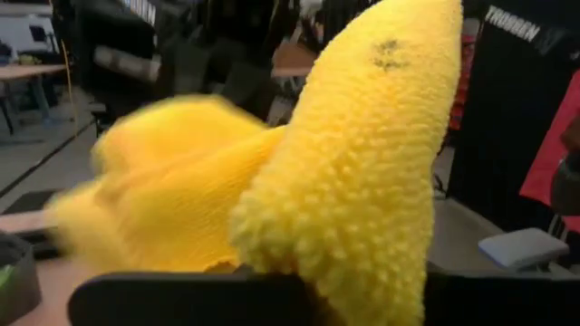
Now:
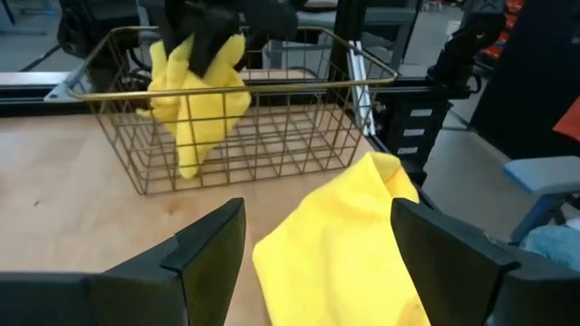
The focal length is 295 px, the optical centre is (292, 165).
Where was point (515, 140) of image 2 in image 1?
[490, 204]
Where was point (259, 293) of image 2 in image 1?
out of view
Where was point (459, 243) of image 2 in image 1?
on the gripper
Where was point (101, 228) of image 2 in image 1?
out of view
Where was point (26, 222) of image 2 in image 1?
out of view
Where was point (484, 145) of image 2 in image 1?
[464, 211]
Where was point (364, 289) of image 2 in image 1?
out of view
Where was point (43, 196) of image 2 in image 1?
out of view
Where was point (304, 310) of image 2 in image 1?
out of view
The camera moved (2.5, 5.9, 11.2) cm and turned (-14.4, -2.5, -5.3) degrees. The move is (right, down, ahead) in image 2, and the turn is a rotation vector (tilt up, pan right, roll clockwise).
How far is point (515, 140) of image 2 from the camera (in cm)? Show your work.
Same point in image 1: (490, 204)
Lens distortion: small
Without the rotation = (490, 204) rotated by (14.4, 2.5, 5.3) degrees = (506, 149)
Disparity in x = 506 − 515 = -9 px, too small to triangulate
Depth ≈ 186.9 cm
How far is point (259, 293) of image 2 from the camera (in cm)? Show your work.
Same point in image 1: out of view, so can't triangulate
Depth ≈ 22.7 cm
